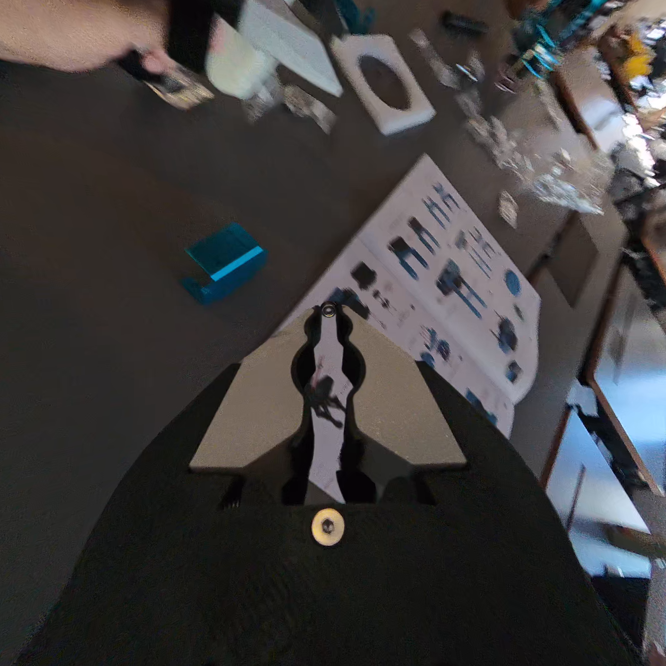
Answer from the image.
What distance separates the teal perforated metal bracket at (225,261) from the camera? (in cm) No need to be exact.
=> 18 cm.
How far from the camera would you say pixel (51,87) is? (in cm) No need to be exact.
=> 19 cm.
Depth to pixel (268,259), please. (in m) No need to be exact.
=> 0.24 m.
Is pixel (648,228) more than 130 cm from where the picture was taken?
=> Yes.
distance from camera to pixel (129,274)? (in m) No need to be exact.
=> 0.19 m.
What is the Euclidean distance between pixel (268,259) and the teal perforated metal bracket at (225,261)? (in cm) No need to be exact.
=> 6 cm.
